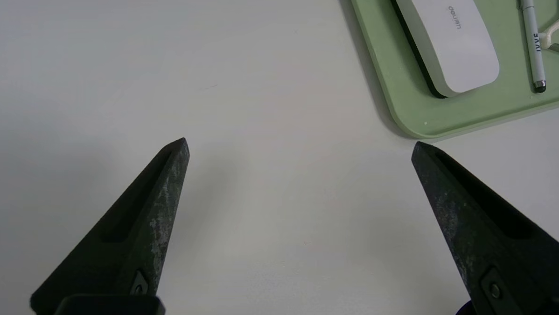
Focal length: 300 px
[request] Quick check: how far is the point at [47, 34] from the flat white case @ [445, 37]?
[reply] 33.6 centimetres
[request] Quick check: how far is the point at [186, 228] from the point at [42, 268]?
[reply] 10.5 centimetres
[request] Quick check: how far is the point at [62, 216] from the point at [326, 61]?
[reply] 25.1 centimetres
